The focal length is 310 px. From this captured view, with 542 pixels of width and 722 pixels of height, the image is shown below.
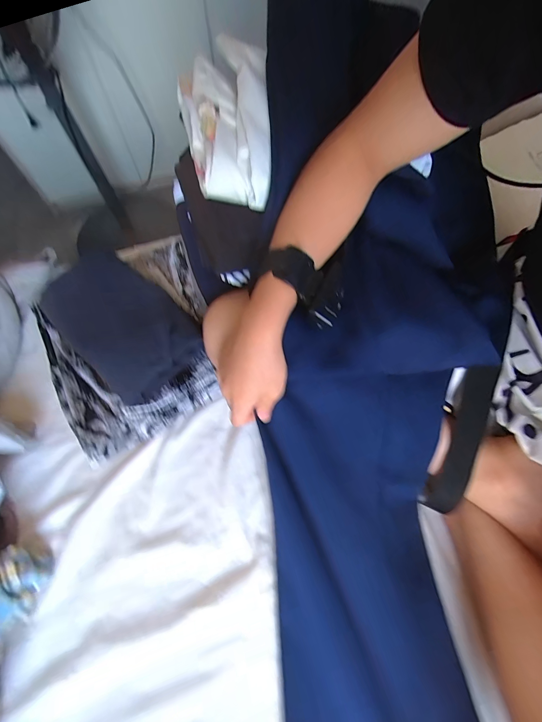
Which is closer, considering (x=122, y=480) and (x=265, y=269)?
(x=265, y=269)

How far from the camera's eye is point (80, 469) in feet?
1.373

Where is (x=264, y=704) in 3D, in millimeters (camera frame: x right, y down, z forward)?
(-6, 363, 326)

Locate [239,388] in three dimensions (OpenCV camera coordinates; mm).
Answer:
(-32, 28, 312)

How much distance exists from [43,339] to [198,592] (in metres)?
0.433

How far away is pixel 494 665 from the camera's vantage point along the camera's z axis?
0.317 meters

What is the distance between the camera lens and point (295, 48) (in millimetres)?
334

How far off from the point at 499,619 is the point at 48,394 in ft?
2.059

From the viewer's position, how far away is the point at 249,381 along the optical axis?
30.9 centimetres

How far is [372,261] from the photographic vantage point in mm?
350

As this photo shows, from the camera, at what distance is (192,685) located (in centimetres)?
33.2

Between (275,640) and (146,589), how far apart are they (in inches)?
6.27

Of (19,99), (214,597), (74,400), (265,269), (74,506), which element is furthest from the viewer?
(19,99)

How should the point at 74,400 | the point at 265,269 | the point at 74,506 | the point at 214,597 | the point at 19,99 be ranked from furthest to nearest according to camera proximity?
1. the point at 19,99
2. the point at 74,400
3. the point at 74,506
4. the point at 214,597
5. the point at 265,269

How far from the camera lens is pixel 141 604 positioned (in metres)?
0.358

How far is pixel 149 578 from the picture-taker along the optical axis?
14.52 inches

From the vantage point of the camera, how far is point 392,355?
0.321 metres

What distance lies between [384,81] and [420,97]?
4.1 centimetres

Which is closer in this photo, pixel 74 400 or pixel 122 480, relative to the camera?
pixel 122 480

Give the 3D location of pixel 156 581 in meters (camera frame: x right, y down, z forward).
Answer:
(-0.136, 0.263, 0.367)

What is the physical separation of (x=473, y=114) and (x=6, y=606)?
64.4cm

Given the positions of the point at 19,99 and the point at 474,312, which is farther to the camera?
the point at 19,99

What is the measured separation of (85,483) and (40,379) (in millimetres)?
182
